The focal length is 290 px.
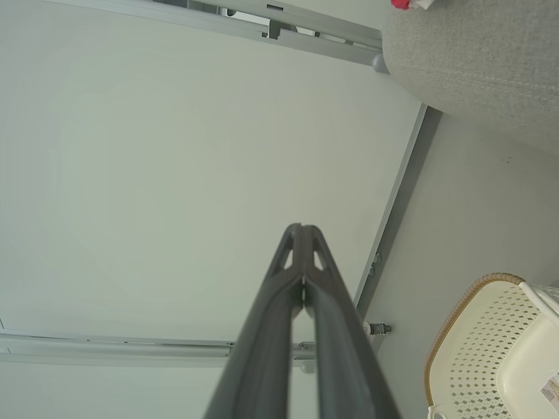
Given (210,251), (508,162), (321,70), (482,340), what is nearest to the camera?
(482,340)

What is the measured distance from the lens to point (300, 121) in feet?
2.353

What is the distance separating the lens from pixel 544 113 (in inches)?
7.05

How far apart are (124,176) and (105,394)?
63.4cm

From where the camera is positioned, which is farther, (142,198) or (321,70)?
(142,198)

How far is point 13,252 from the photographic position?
0.828 metres

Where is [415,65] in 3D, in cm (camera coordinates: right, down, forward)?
(15.6, -16.6, 31.8)

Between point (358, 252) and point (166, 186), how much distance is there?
600mm

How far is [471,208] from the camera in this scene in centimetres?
61.0

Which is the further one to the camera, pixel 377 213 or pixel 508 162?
pixel 377 213

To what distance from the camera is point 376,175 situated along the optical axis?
79.0 cm

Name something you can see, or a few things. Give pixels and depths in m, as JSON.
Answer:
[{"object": "grey seat", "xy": [533, 76], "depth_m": 0.172}, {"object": "basket", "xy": [466, 325], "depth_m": 0.442}]

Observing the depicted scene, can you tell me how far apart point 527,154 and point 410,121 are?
0.960 feet

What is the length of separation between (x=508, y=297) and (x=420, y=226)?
15.74 inches

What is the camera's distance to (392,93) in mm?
696

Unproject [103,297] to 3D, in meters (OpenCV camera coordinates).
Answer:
(-0.555, 0.279, 0.917)

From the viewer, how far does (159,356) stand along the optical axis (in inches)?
36.42

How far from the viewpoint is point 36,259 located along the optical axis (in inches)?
33.23
